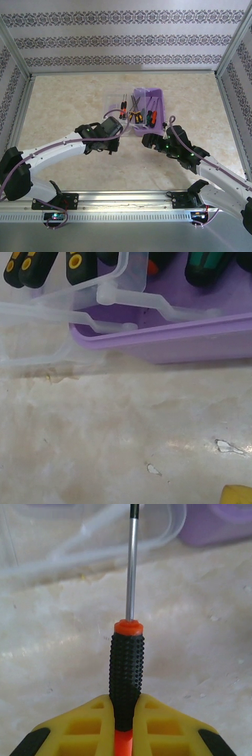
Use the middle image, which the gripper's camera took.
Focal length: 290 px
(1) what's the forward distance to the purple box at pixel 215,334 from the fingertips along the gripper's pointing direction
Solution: The purple box at pixel 215,334 is 0.052m ahead.
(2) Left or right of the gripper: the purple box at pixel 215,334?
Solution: right
